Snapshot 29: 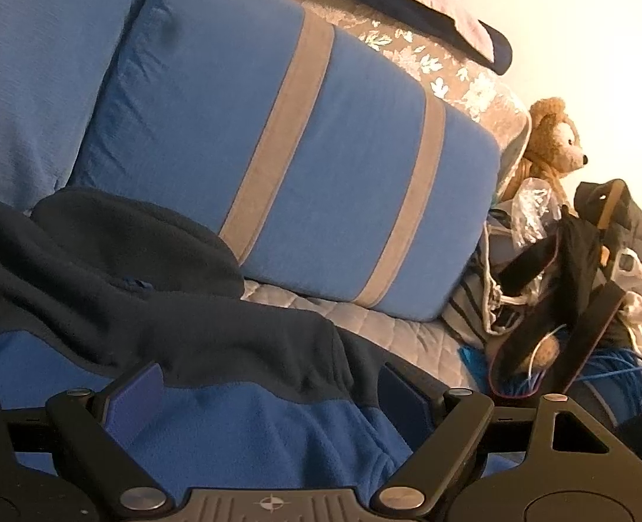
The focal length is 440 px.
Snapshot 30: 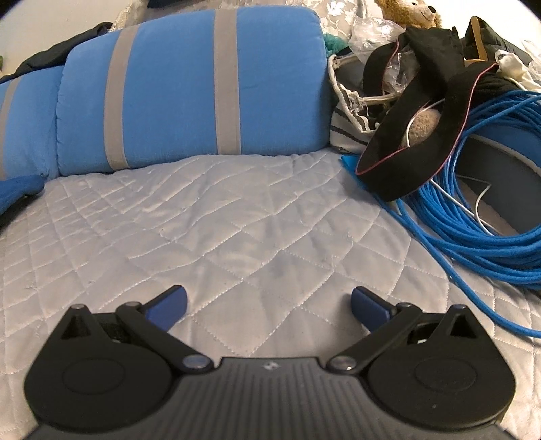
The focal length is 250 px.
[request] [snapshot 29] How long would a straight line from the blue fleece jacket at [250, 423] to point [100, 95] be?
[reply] about 13.2 inches
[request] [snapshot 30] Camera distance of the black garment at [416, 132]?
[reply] about 11.2 inches
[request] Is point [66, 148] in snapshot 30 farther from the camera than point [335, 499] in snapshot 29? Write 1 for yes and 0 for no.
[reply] 1
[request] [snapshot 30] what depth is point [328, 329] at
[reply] about 5.1 inches
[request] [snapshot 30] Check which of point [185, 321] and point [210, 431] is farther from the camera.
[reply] point [185, 321]
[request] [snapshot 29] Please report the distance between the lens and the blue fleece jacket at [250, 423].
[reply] about 11.6 inches
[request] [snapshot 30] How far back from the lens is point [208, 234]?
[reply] about 8.5 inches
